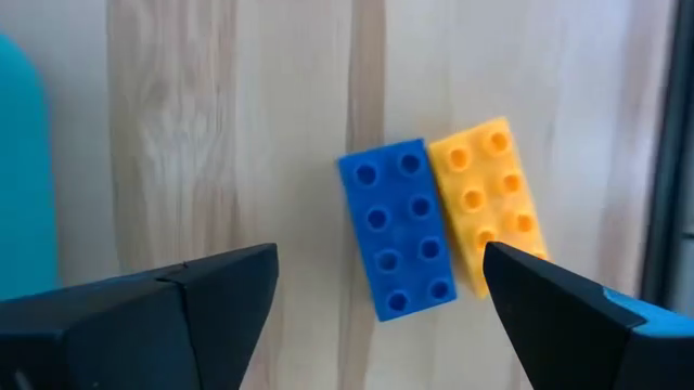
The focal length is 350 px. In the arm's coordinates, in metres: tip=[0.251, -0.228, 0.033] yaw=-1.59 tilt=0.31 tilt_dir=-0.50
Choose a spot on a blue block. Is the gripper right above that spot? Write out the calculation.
Blue block: pixel (396, 226)
Where the gripper would land: (373, 249)
Offset right in the picture ~ 0.009 m
Offset up in the picture ~ 0.008 m
Picture right, in the arm's axes = (cos(yaw), sin(yaw)) = (cos(-1.59), sin(-1.59)) = (-0.019, -1.000)
Picture up, in the arm's axes = (-sin(yaw), cos(yaw)) = (1.000, -0.019)
Move = offset right * picture right + offset up * picture up = 0.009 * (-0.019, -1.000) + 0.008 * (1.000, -0.019) = (0.008, -0.009) m
Target = tip + move = (0.251, -0.228) + (0.008, -0.009) = (0.259, -0.237) m
Length of the move = sqrt(0.008**2 + (-0.009)**2) = 0.012 m
Lined up (within 0.02 m)? 0.012 < 0.02, so yes
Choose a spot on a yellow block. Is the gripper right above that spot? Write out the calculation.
Yellow block: pixel (490, 200)
Where the gripper would land: (373, 249)
Offset right in the picture ~ 0.044 m
Offset up in the picture ~ 0.017 m
Picture right, in the arm's axes = (cos(yaw), sin(yaw)) = (cos(-1.59), sin(-1.59)) = (-0.019, -1.000)
Picture up, in the arm's axes = (-sin(yaw), cos(yaw)) = (1.000, -0.019)
Move = offset right * picture right + offset up * picture up = 0.044 * (-0.019, -1.000) + 0.017 * (1.000, -0.019) = (0.016, -0.044) m
Target = tip + move = (0.251, -0.228) + (0.016, -0.044) = (0.267, -0.272) m
Length of the move = sqrt(0.016**2 + (-0.044)**2) = 0.047 m
Lined up (within 0.02 m)? 0.047 >= 0.02, so no
